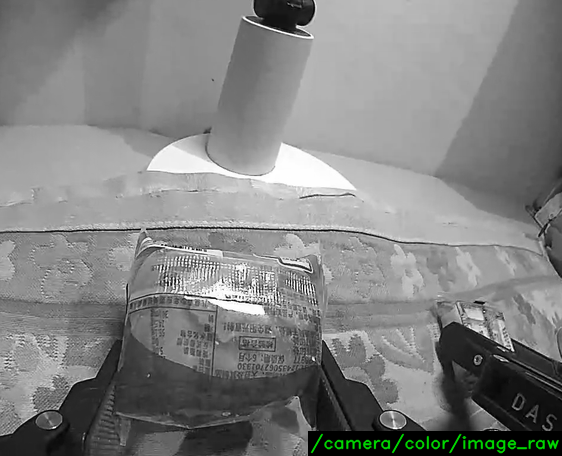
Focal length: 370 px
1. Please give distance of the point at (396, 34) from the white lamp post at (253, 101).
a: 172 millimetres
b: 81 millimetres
a
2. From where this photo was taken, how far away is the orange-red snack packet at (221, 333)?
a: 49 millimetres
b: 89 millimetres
b
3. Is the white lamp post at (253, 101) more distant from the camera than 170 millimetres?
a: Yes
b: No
a
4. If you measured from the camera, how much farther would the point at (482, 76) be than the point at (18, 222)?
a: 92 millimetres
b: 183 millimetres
b
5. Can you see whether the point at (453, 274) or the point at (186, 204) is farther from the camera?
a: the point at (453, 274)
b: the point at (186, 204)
a
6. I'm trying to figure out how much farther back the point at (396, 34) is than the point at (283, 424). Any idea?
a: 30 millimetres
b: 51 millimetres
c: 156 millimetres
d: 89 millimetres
c
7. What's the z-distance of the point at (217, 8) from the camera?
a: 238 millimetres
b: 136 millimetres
a
